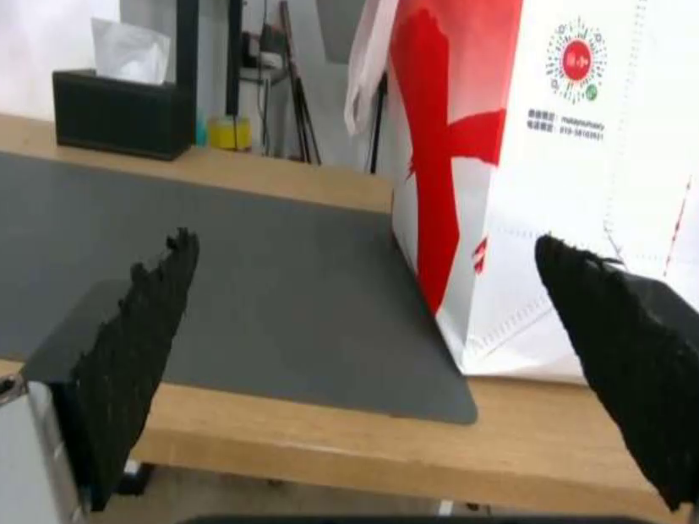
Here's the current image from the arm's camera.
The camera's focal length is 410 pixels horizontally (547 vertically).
**Question:** Distance of point (665, 152) relative to point (192, 60)? (Unit: centimetres) Roughly is fine. Spell it out.
**Answer:** ninety-three centimetres

**Question:** Straight-line distance, point (60, 62) to point (455, 307)? (Unit: centimetres) Roughly is fine. Spell it out.
**Answer:** eighty-nine centimetres

**Question:** Quick one: depth of point (455, 307)? (Unit: centimetres) Roughly is fine. Spell it out.
**Answer:** thirty-seven centimetres

**Question:** How far is point (60, 62) from where the picture was taken? (Unit: centimetres) Roughly is fine. Spell it out.
**Answer:** eighty-one centimetres

